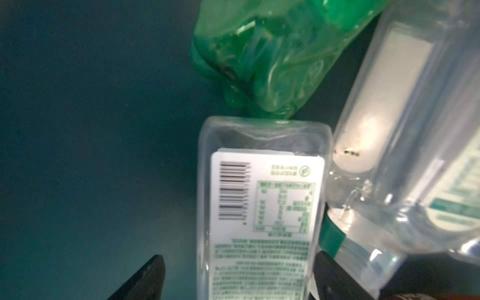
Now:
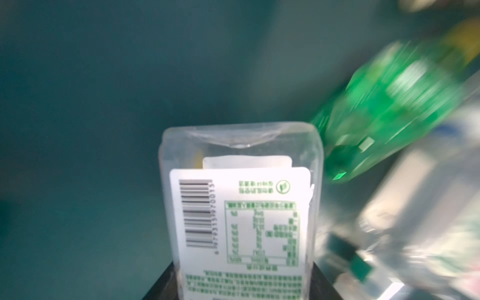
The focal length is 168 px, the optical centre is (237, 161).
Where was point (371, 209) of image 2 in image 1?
[337, 152]
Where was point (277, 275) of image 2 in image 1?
moved
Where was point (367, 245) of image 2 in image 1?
[340, 201]
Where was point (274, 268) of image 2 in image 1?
moved
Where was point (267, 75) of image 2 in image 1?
out of view
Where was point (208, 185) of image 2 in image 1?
moved
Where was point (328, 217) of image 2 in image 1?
hidden
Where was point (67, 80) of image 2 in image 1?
out of view
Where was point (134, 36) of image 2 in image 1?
out of view
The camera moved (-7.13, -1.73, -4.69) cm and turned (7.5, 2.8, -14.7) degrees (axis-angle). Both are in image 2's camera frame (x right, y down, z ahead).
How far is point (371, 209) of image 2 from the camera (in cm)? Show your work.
In image 1: (337, 152)
Lens distortion: small
Without the rotation = (337, 152) rotated by (-7.5, -2.8, 14.7) degrees = (324, 198)
Parallax in x = 324 − 371 = -47 px
Pixels from centre = 324 − 237 = 87 px
Depth = (focal length × move right − pixels from centre × move ahead) / parallax = (168 × (-7.13) − 87 × (-4.69)) / (-47) = (-1197.84 − (-408.03)) / (-47) = -789.81 / (-47) = 16.8 cm
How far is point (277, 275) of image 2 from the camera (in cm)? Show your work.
In image 1: it moved, so can't triangulate
Depth ≈ 6.2 cm
